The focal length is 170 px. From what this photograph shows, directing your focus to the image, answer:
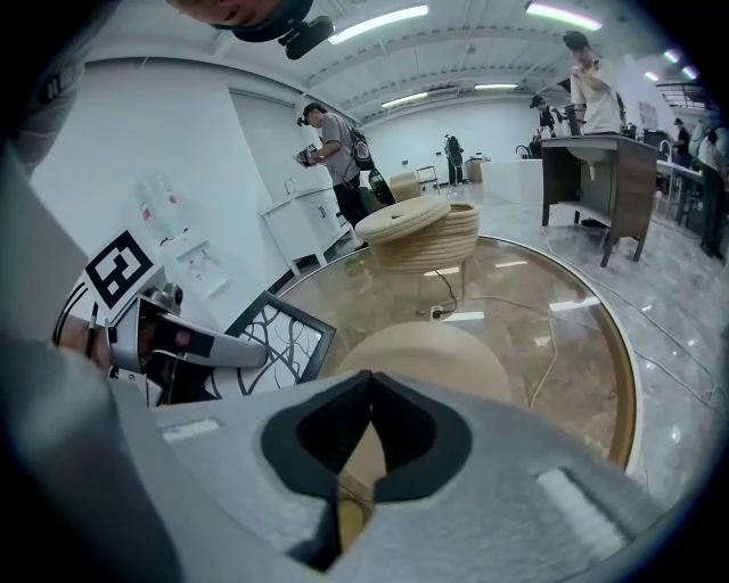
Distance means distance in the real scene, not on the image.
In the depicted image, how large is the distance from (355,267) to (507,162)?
109.23 inches

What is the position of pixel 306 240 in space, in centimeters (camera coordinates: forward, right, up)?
(162.1, -62.6, 42.1)

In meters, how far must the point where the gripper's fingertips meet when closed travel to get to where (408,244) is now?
0.20

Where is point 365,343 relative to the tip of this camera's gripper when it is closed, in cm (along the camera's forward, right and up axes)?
(39.8, -0.9, -12.9)

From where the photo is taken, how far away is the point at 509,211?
164.2 centimetres

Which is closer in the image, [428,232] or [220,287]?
[428,232]

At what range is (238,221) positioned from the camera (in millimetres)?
1300

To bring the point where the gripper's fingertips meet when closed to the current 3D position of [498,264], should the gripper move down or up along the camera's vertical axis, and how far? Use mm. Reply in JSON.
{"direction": "up", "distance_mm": 91}

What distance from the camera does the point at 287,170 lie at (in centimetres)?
202.3

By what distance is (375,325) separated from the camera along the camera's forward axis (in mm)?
510

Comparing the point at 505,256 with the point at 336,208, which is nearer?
the point at 505,256

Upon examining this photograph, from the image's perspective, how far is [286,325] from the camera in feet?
0.61

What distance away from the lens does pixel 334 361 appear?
50.8 centimetres

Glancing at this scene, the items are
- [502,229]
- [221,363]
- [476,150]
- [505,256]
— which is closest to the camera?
[221,363]

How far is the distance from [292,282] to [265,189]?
1085 millimetres

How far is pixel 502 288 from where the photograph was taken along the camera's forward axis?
31.3 centimetres

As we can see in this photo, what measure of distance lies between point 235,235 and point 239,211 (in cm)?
24.6

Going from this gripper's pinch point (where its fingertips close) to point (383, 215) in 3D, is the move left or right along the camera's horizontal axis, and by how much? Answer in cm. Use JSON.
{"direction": "right", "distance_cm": 3.5}

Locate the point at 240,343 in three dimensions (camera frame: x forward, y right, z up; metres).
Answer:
(0.128, -0.116, -0.054)

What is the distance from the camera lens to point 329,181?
9.342ft

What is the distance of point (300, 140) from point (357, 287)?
3213mm

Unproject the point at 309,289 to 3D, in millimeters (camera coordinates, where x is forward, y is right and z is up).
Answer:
(459, -168, -18)

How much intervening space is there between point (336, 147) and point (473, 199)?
237.6cm

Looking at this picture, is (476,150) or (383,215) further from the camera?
(476,150)

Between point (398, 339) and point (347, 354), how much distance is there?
16.0cm

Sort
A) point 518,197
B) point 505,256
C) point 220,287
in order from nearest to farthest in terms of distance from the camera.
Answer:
point 505,256, point 220,287, point 518,197

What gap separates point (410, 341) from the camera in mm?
447
